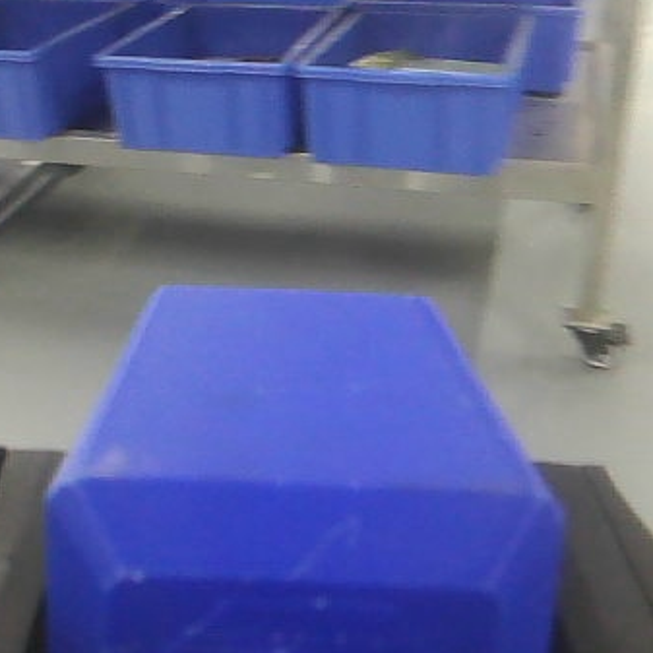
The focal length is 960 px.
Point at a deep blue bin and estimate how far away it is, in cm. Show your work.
Position in the image: (415, 121)
Endpoints: (303, 91), (520, 91)
Apparent size = 520 − 303 = 217 px
Real size ≈ 36.5 cm
Distance = focal length × real size ÷ apparent size = 960 × 36.5 ÷ 217 = 161.5 cm
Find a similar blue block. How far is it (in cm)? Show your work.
Position in the image: (305, 524)
Endpoints: (49, 547), (556, 566)
Apparent size = √((556 − 49)² + (566 − 547)²) = 507 px
Real size ≈ 4.4 cm
Distance = focal length × real size ÷ apparent size = 960 × 4.4 ÷ 507 = 8.3 cm
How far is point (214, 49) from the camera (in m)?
2.149
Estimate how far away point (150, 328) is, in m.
0.117
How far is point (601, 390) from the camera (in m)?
1.759
